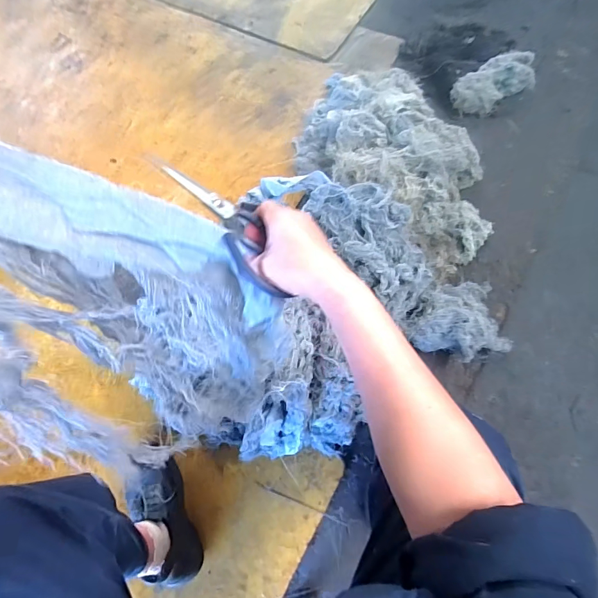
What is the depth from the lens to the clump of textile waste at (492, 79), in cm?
112.4
